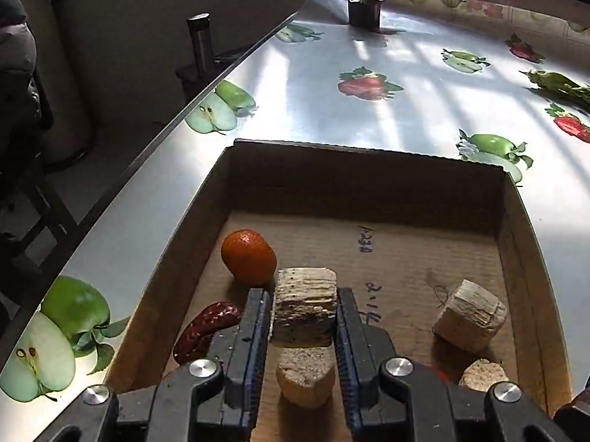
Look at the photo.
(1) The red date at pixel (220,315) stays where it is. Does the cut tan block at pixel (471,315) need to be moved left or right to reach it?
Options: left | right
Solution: left
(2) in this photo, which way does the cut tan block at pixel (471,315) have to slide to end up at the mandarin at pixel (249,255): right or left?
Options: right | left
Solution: left
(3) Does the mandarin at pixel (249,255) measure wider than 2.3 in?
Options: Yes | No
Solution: No
